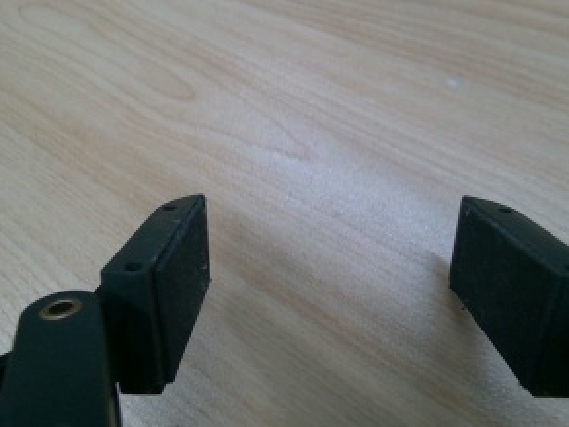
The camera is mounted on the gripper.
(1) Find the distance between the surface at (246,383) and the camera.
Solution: 103 millimetres.
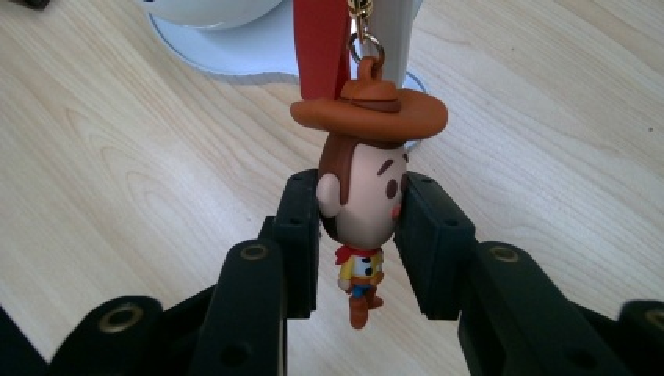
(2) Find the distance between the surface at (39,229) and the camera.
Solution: 256 millimetres.
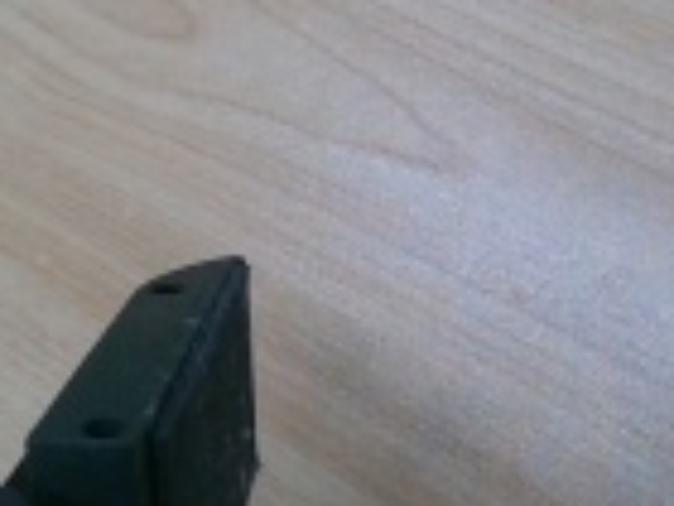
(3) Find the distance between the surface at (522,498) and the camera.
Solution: 111 millimetres.
